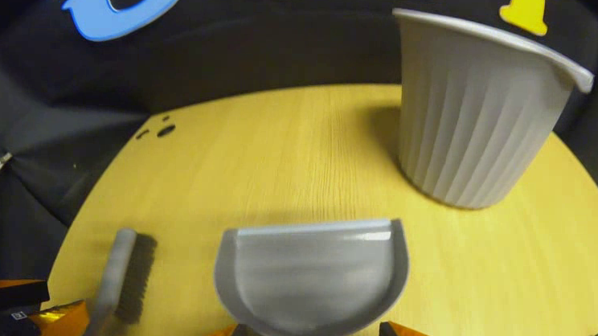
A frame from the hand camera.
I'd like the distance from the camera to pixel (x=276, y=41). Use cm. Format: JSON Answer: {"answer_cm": 49.2}
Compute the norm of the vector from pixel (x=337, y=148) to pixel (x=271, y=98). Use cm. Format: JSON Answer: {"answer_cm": 26.3}
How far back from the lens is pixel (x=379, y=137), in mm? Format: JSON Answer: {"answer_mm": 430}
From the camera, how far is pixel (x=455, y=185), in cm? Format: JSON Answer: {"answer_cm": 25.4}
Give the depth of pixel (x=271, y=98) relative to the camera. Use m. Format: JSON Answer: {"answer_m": 0.594}
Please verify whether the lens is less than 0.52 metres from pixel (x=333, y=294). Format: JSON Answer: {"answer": true}
